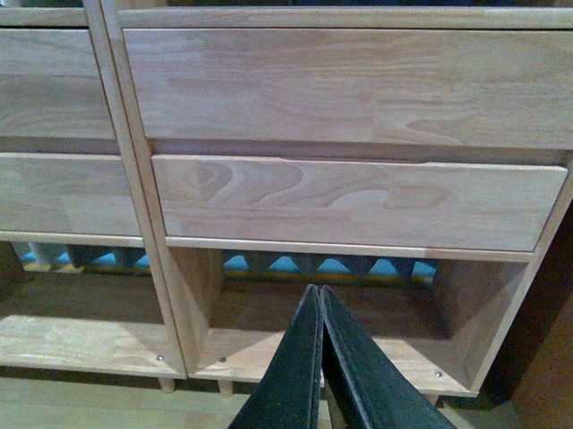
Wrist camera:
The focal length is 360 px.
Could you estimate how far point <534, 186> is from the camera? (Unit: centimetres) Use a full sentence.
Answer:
The z-distance from the camera to point <534, 186> is 45.7 cm.
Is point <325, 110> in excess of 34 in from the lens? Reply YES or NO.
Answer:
NO
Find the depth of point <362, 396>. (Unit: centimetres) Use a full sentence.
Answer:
Point <362, 396> has a depth from the camera of 6.2 cm.
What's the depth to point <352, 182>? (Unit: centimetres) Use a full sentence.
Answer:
In this image, the depth of point <352, 182> is roughly 47.3 cm.
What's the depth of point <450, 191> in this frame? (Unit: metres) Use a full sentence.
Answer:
Point <450, 191> lies at roughly 0.469 m from the camera.
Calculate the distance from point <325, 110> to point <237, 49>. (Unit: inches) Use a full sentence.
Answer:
As the crow flies, point <325, 110> to point <237, 49> is 4.7 in.
